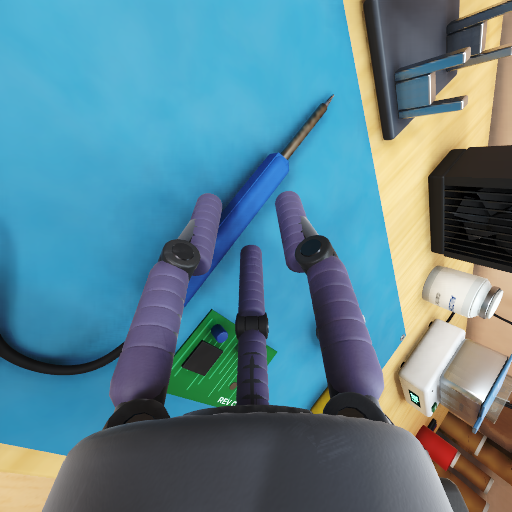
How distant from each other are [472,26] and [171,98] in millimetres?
282

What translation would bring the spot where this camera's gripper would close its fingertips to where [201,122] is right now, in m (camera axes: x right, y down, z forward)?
(-0.028, -0.066, 0.009)

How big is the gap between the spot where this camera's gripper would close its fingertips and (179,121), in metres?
0.074

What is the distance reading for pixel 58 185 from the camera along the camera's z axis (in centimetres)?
11.2

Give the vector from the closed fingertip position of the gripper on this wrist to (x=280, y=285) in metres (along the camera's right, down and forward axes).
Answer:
(0.026, 0.039, 0.088)

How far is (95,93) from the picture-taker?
110 millimetres

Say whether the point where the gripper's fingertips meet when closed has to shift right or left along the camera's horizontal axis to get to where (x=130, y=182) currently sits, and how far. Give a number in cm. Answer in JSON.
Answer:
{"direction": "left", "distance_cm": 6.4}

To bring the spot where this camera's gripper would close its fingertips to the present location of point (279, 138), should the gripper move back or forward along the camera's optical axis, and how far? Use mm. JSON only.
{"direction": "forward", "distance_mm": 42}

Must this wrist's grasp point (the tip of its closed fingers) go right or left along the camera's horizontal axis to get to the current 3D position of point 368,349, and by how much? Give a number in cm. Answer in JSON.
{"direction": "right", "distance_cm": 3.2}

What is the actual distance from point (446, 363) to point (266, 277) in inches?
18.97

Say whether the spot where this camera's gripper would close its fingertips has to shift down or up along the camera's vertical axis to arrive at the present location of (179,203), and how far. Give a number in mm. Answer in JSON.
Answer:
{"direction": "up", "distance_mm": 20}

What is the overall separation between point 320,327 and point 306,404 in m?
0.304

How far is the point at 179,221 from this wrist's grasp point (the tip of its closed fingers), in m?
0.049

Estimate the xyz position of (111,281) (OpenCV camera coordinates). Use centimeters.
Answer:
(-8.3, 1.5, 13.7)

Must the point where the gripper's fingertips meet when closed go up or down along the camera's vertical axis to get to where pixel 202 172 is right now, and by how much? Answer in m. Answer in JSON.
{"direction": "up", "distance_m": 0.040}

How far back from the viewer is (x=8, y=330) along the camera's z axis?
117 mm

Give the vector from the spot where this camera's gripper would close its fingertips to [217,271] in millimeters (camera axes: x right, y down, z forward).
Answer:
(-25, 24, 46)

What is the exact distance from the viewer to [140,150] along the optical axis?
12.6 centimetres

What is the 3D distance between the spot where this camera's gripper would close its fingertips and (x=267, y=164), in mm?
57

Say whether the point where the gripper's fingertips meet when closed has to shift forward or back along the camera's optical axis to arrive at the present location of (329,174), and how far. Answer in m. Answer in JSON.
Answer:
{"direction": "forward", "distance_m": 0.081}
